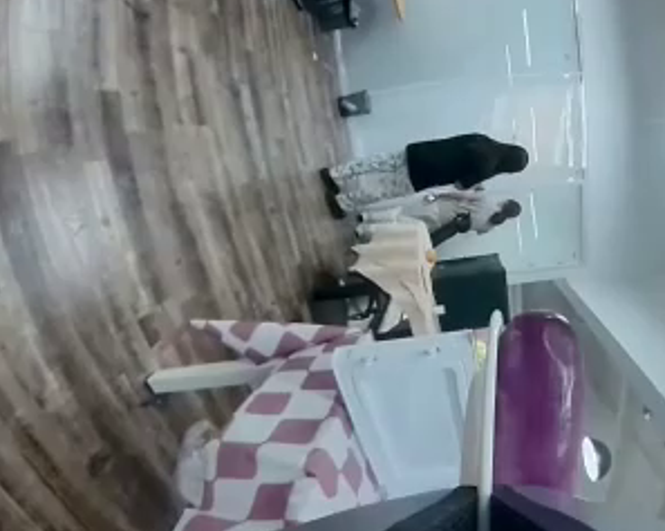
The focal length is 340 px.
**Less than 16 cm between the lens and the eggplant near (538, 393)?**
Yes

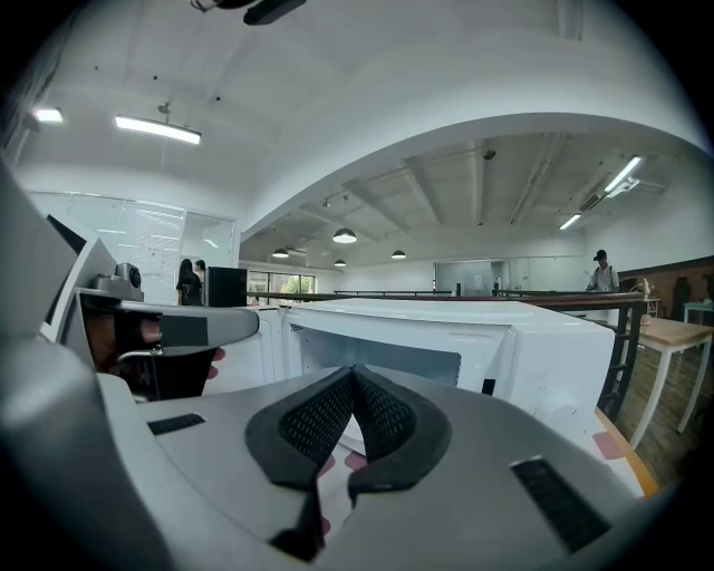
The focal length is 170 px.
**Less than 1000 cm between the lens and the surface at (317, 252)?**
Yes

